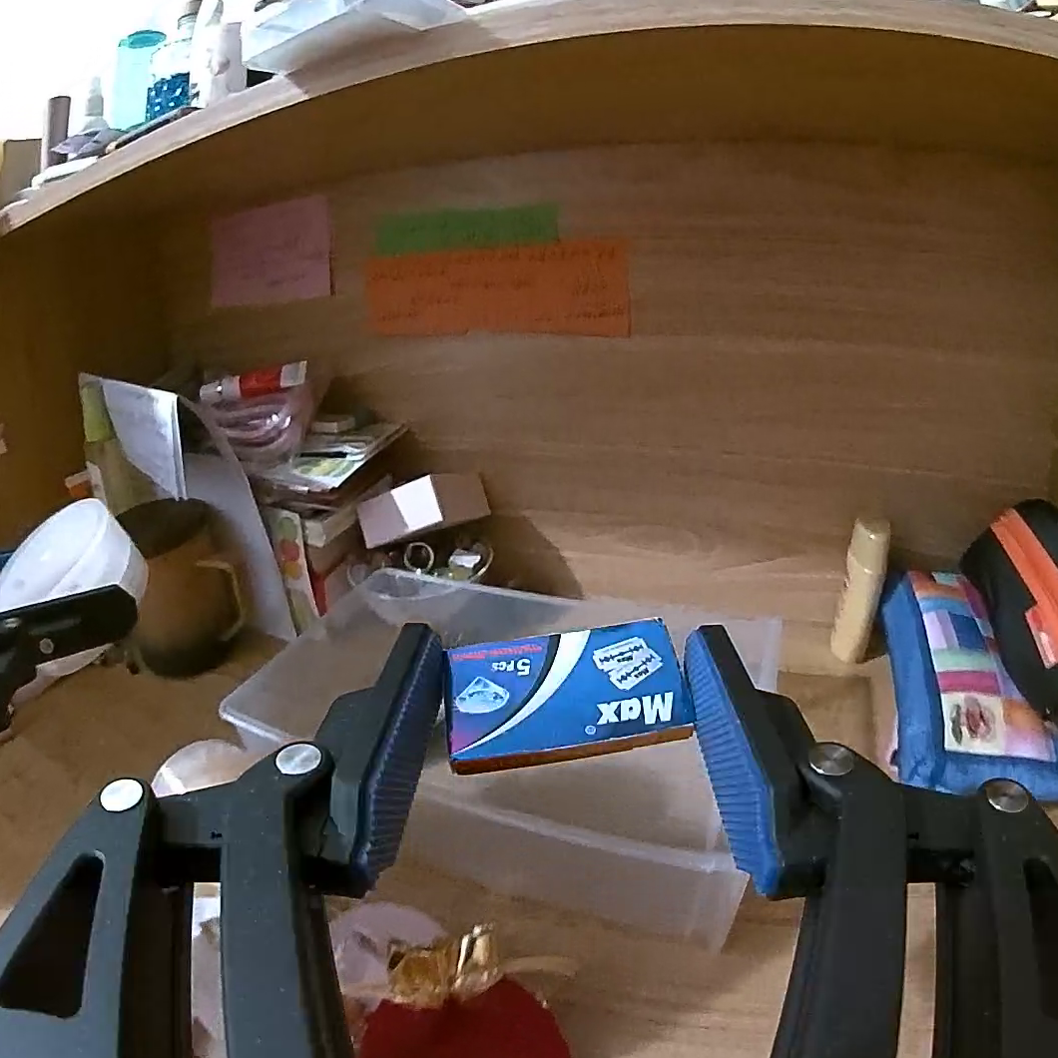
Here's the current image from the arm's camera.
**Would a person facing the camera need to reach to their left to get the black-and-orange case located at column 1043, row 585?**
yes

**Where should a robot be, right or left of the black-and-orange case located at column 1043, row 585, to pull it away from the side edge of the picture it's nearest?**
left

